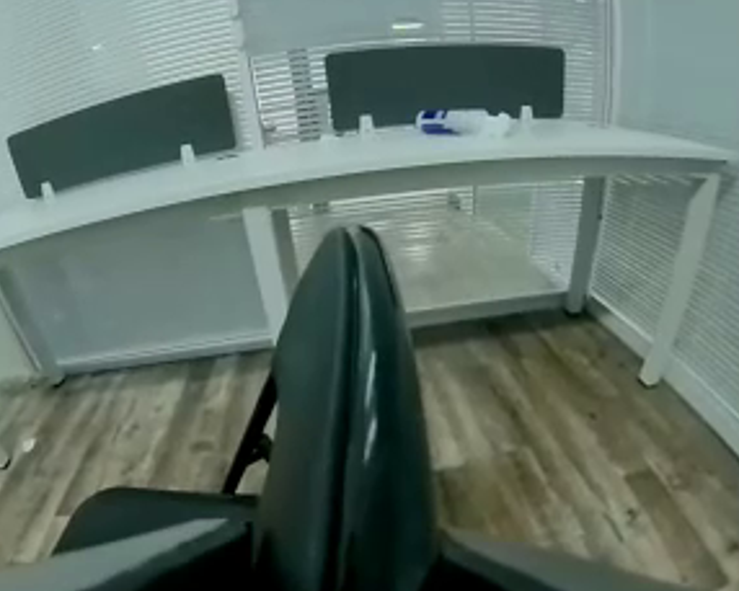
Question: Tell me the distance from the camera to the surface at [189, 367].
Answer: Approximately 1.44 m

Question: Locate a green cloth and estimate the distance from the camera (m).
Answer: Not visible

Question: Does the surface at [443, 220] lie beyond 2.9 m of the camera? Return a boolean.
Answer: False

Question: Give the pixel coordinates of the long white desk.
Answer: [324, 166]

